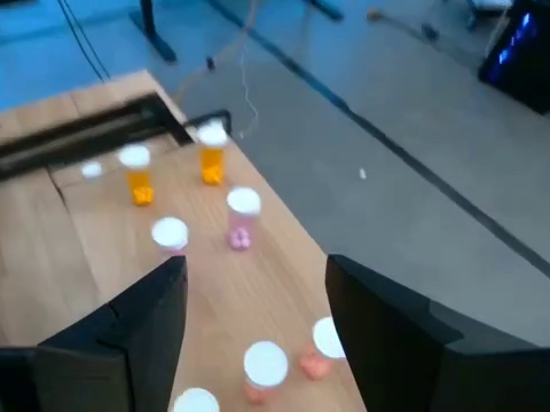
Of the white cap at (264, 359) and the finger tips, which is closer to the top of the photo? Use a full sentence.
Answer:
The finger tips are nearer the top of the photo than the white cap at (264, 359).
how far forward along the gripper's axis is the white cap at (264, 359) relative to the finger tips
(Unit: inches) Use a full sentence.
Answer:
Along where the gripper points, the separation between its tips and the white cap at (264, 359) is 3.2 inches.
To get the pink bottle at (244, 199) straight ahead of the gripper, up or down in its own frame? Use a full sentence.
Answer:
To aim directly at the pink bottle at (244, 199), the end effector must shift, in its own frame, down.
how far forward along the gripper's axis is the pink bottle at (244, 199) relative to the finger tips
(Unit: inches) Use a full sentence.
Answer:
Along where the gripper points, the separation between its tips and the pink bottle at (244, 199) is 7.4 inches.
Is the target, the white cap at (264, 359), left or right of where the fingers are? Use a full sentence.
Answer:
In the photo, the white cap at (264, 359) is found to the right of the gripper.
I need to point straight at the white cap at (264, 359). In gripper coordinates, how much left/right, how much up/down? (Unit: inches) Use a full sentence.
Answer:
Aligning the claw with the white cap at (264, 359) in gripper coordinates takes 0.5 inches right and 4.3 inches down.
